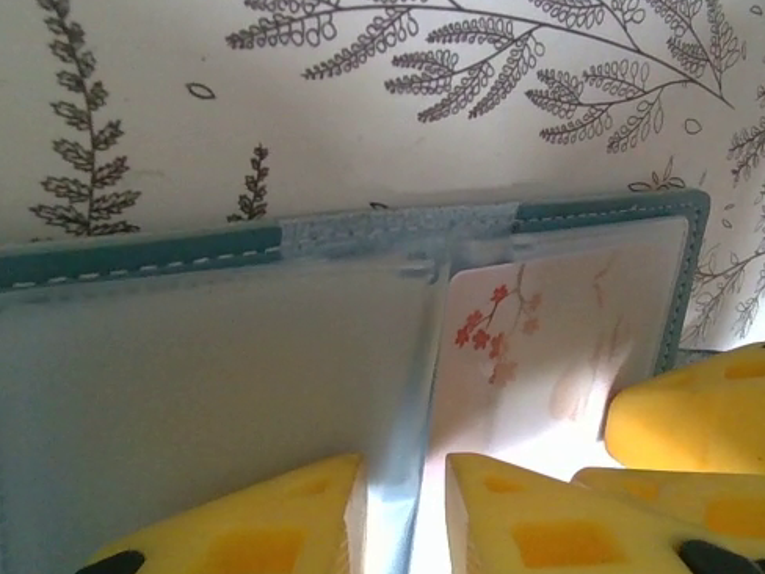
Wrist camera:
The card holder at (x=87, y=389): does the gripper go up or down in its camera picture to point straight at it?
Up
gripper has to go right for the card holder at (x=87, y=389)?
No
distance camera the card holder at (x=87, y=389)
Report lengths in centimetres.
About 7.0 centimeters
